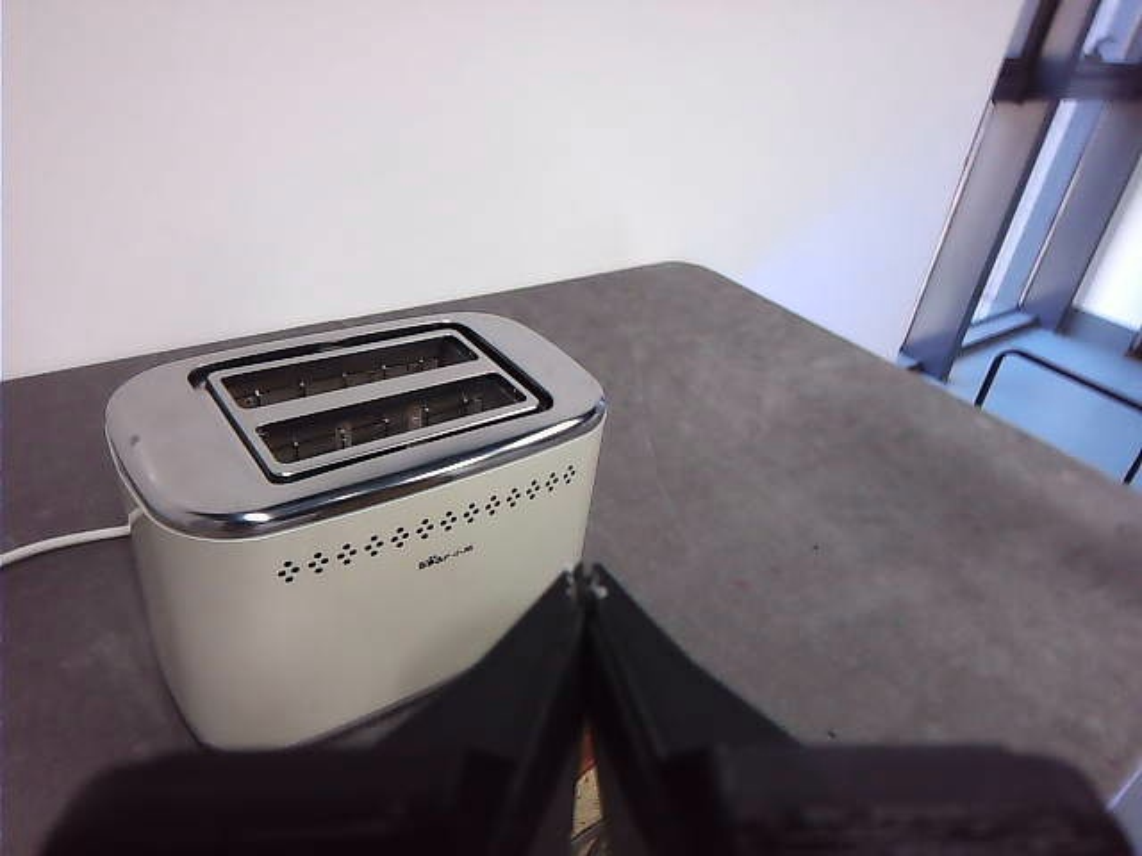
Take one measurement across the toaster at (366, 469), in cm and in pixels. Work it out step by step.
True size: about 21.6 cm
Edges: (336, 331), (416, 693)
Apparent size = sqrt((416 - 336)^2 + (693 - 331)^2) = 371 px
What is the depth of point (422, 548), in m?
0.403
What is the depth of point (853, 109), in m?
1.274
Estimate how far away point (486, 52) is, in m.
0.833
